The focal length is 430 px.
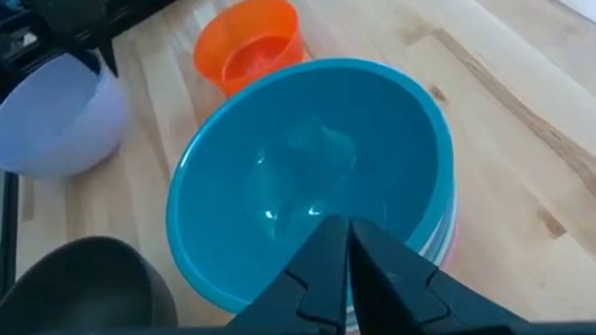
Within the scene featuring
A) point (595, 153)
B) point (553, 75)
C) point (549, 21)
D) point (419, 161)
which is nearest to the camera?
point (419, 161)

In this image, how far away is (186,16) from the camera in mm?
581

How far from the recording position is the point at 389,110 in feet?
0.800

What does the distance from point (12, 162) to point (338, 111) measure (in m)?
0.337

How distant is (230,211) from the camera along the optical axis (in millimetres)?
267

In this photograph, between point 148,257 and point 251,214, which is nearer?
point 251,214

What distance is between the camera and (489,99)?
1.157 feet

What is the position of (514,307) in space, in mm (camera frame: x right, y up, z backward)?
(139, -90, -271)

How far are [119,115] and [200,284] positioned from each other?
29.9 cm

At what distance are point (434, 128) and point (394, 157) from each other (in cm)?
4.1

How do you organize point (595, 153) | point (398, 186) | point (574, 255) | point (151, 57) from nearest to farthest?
1. point (398, 186)
2. point (574, 255)
3. point (595, 153)
4. point (151, 57)

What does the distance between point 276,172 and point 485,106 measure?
0.188m

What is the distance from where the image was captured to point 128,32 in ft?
2.011

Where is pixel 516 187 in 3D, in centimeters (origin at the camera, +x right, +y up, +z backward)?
(16.0, -1.5, -30.9)

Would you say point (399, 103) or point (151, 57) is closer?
point (399, 103)

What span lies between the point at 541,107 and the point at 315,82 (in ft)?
0.640

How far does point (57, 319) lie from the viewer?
0.349 metres

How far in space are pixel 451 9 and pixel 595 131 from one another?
184 mm

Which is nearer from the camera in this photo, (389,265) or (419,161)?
(389,265)

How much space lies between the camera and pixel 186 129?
0.465m

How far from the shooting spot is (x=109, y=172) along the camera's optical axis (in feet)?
1.557

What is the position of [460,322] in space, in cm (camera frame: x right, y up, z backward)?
(2.3, -2.2, -6.0)

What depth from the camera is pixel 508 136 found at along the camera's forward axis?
0.331 meters
